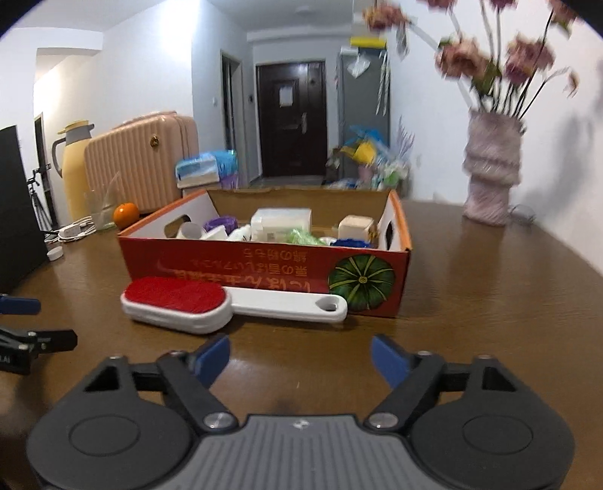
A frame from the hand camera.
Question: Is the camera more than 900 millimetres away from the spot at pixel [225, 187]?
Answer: no

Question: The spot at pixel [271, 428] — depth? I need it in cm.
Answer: 5.3 centimetres

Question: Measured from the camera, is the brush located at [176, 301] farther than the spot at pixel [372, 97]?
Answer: no

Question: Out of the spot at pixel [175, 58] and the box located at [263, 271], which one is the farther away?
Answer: the spot at pixel [175, 58]

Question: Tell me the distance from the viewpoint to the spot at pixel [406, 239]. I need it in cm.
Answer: 23.4 centimetres

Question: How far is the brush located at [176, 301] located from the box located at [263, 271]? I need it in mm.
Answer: 86 millimetres

